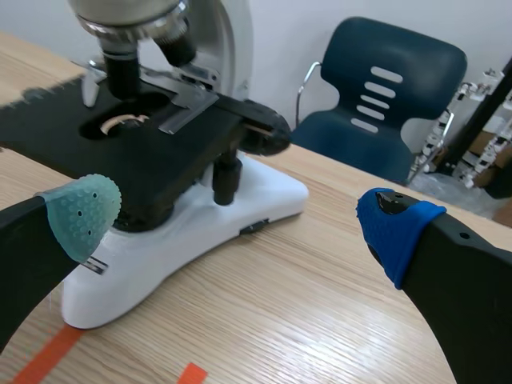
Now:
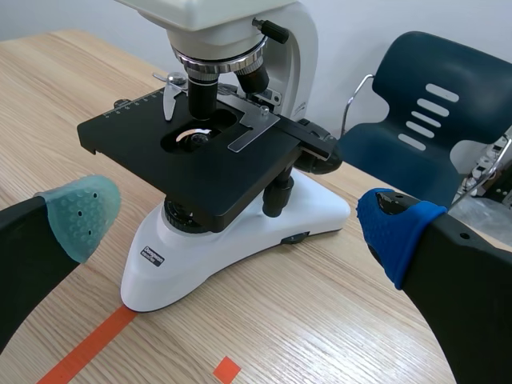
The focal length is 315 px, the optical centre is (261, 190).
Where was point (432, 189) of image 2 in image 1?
[388, 168]
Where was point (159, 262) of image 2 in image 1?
[102, 270]
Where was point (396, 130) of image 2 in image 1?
[348, 114]
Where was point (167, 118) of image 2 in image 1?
[88, 104]
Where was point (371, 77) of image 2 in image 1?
[318, 64]
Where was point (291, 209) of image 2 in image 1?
[246, 197]
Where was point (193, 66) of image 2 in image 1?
[104, 36]
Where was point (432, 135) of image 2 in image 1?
[382, 117]
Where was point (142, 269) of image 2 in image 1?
[84, 280]
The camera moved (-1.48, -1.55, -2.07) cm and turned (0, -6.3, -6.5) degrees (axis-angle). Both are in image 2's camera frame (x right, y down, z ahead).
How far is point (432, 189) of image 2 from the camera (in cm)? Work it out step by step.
Same point in image 1: (388, 168)
Lens distortion: small
With the camera's turn undone = (388, 168) rotated by (0, 6.3, 6.5) degrees = (432, 184)
Shift in y = 184 - 189 = -5 px, too small to triangulate
Depth by eye ~ 104.3 cm
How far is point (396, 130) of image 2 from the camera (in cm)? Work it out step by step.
Same point in image 1: (348, 114)
Lens distortion: small
With the camera's turn undone = (348, 114) rotated by (0, 6.3, 6.5) degrees = (395, 124)
Shift in y = 124 - 130 = -6 px, too small to triangulate
Depth by eye ~ 121.6 cm
